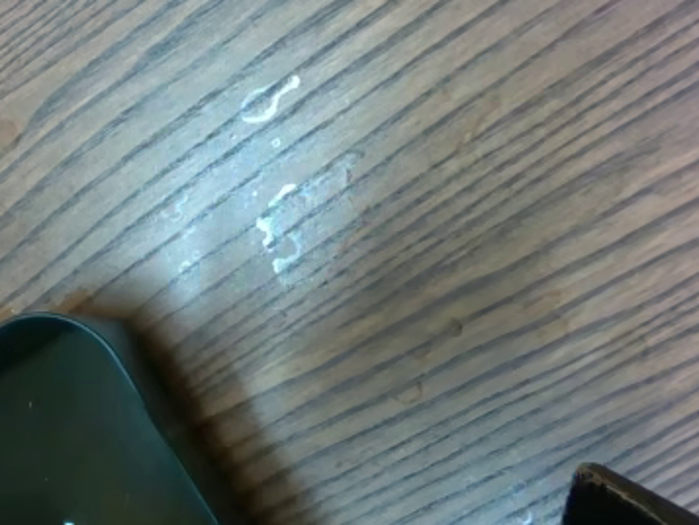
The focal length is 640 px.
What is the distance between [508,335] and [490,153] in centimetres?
5.8

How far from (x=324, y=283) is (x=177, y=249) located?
5.0cm

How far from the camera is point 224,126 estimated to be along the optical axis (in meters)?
0.202

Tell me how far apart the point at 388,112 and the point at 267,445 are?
11.6 cm

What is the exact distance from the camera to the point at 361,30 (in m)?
0.201

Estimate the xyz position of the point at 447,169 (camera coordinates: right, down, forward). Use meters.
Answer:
(0.030, -0.029, 0.205)

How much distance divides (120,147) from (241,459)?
11.2 centimetres

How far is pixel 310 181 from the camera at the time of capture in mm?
204

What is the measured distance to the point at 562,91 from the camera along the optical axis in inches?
8.06

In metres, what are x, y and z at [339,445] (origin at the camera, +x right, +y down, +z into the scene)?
(-0.004, 0.061, 0.212)

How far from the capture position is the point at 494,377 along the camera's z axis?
0.693 ft

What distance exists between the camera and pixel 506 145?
0.205 meters

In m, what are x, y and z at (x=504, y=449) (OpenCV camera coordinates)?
(0.049, 0.060, 0.213)

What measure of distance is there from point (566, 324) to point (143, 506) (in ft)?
0.492

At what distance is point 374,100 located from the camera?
0.203 m

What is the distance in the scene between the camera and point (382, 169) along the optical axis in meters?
0.205

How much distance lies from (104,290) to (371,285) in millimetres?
89

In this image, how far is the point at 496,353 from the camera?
21.0 centimetres
